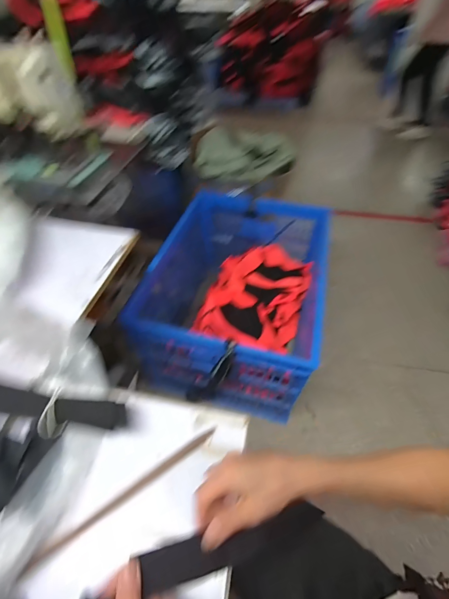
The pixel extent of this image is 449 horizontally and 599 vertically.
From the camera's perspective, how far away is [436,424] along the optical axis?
3.842 feet

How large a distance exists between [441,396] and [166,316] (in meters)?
1.191

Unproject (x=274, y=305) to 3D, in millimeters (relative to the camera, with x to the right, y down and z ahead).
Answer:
(224, 27, 1306)

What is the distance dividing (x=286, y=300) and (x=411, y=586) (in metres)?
1.004

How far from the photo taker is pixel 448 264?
171.9 centimetres

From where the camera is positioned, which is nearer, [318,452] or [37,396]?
[37,396]

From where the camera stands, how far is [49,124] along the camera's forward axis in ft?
2.252

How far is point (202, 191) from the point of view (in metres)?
1.362

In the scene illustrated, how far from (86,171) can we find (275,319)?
909 mm

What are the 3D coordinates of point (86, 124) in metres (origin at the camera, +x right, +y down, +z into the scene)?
(-0.591, -0.748, 1.240)

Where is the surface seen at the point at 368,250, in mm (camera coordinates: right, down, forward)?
(1109, -381, 2244)

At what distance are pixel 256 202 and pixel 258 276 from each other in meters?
0.350

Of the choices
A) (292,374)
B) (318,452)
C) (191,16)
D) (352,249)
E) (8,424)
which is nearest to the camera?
(8,424)

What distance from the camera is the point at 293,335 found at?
51.25 inches

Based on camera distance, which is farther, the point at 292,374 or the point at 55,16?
the point at 55,16

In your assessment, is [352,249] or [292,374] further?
[352,249]

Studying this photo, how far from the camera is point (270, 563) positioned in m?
0.382

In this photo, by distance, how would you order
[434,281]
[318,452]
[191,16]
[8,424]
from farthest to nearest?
[434,281] → [191,16] → [318,452] → [8,424]

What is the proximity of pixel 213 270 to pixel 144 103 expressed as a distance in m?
0.842

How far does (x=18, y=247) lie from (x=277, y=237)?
1108 mm

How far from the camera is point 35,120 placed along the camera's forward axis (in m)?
0.666

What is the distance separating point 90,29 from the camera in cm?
109.9

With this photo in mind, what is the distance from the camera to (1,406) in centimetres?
43.9
